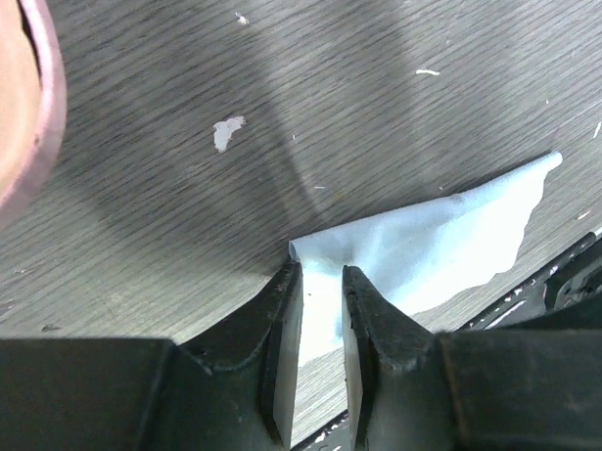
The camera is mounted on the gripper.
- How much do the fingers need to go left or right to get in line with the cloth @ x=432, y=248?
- right by 0.049 m
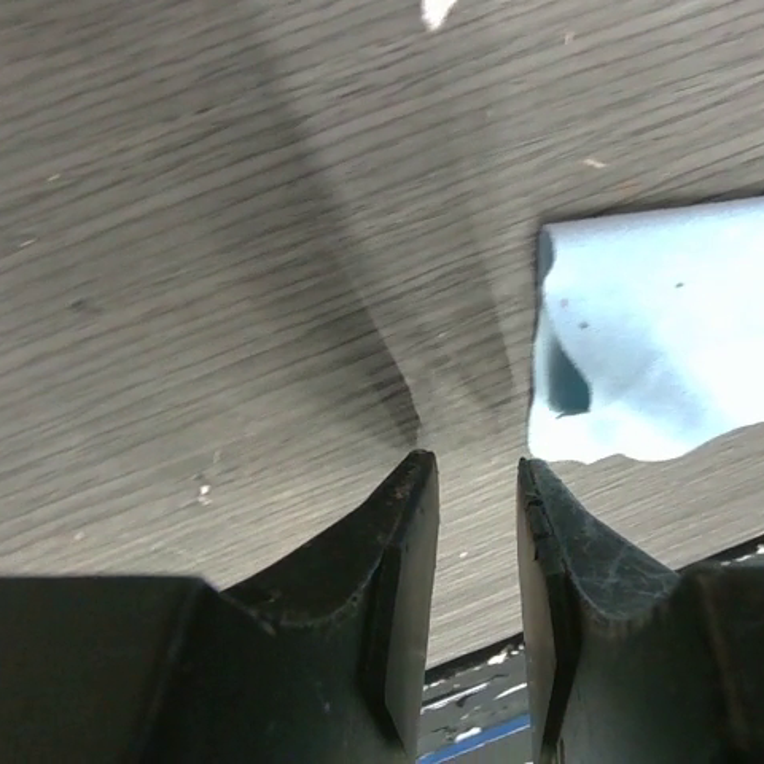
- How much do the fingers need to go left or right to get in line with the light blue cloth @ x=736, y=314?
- right by 0.058 m
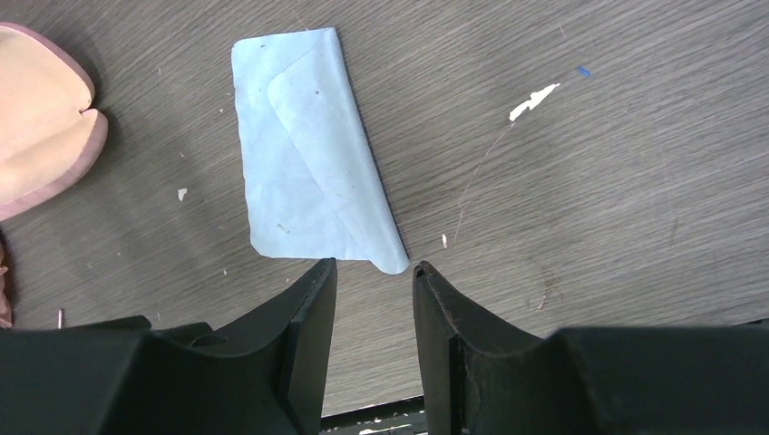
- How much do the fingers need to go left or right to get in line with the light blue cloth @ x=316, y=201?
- left by 0.037 m
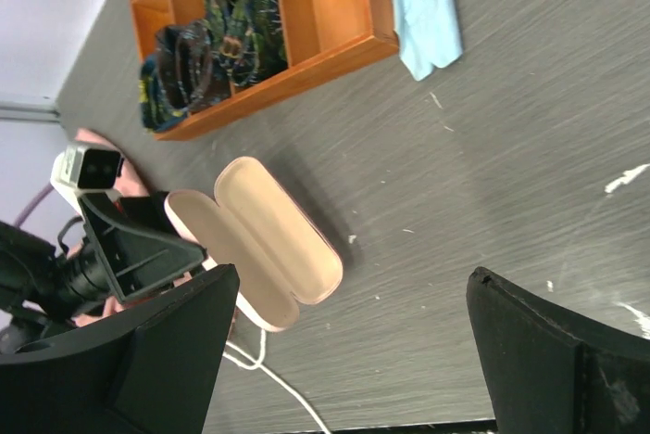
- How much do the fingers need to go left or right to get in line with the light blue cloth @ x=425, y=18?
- right by 0.058 m
